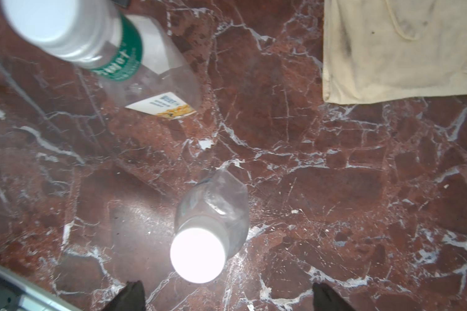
Compared with the jaws, is the white cap at column 201, row 244 on the left or the right? Answer: left
